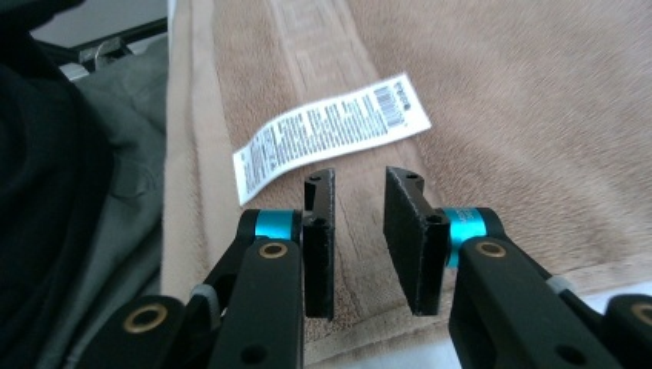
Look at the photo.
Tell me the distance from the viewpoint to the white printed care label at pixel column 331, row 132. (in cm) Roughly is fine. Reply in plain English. The range from the camera to the white printed care label at pixel column 331, row 132 is 17 centimeters.
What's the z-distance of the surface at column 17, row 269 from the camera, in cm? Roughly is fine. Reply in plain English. The surface at column 17, row 269 appears at a camera distance of 21 centimeters.
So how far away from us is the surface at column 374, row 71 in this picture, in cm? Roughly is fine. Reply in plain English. Relative to the camera, the surface at column 374, row 71 sits at a depth of 18 centimeters.
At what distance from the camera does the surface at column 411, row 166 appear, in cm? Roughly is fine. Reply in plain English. The z-distance from the camera to the surface at column 411, row 166 is 15 centimeters.
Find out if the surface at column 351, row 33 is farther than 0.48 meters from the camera No.
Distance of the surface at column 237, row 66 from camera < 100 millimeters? No.
